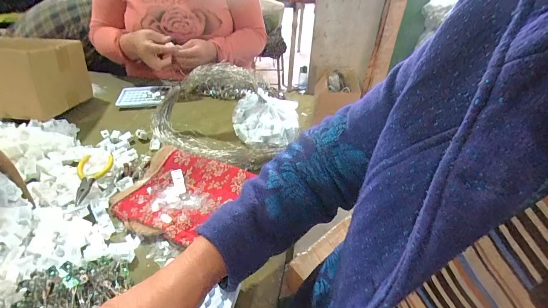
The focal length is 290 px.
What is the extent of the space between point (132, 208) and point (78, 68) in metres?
0.534

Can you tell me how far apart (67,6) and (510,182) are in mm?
1410

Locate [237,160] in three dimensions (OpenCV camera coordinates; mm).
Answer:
(-67, 12, 531)

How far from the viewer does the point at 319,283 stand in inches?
16.83

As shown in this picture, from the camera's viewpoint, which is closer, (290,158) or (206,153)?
(290,158)

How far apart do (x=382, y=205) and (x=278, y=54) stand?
2028mm

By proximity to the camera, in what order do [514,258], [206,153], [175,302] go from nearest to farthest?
1. [514,258]
2. [175,302]
3. [206,153]

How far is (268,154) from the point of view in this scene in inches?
21.30

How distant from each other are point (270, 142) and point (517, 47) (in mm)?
447

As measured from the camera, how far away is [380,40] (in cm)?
181.9

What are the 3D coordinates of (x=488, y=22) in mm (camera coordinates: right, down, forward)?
(140, -86, 189)

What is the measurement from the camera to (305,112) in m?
0.742

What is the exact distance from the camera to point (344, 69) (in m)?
2.119

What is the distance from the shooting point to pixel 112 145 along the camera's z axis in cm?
59.2

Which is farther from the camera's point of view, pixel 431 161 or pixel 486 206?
pixel 431 161

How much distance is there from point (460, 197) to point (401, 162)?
0.205ft

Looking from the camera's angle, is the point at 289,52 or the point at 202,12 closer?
the point at 202,12

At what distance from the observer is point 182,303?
0.763 ft

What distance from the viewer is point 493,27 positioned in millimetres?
186

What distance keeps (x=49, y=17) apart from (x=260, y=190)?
4.277 ft

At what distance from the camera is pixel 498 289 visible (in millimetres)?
181

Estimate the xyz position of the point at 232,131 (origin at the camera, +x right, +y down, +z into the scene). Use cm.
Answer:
(-9.6, -5.1, 66.3)

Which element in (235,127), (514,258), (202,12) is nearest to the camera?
(514,258)
